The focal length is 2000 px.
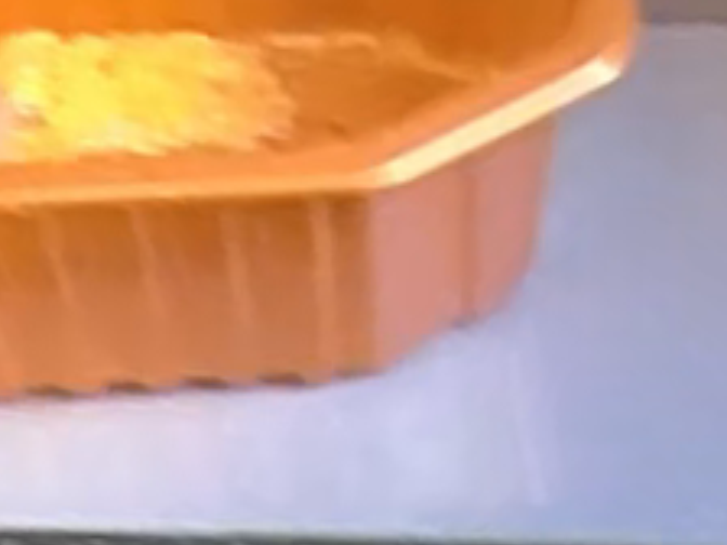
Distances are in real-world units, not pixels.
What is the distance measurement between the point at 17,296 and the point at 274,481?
0.260 ft

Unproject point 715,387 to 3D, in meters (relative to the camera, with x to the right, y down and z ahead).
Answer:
(0.093, 0.031, 0.526)

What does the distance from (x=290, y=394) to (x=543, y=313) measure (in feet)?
0.233

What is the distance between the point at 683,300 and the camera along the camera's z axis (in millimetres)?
544

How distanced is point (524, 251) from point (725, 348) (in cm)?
6.1

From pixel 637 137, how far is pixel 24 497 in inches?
7.96

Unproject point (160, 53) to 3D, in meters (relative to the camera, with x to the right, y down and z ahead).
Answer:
(-0.060, -0.065, 0.594)

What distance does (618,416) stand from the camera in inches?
20.46

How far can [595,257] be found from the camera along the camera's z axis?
21.62 inches

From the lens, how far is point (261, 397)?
523 mm

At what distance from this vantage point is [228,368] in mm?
521

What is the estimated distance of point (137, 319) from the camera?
0.515 meters

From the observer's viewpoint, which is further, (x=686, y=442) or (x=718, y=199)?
(x=718, y=199)

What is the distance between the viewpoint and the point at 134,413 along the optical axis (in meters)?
0.524

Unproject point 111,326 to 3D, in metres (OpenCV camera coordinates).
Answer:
(-0.063, 0.013, 0.515)

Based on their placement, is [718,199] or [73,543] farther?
[718,199]

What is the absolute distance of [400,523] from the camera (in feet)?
1.653

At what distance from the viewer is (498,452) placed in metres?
0.512

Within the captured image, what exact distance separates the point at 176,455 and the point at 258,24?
0.143 metres
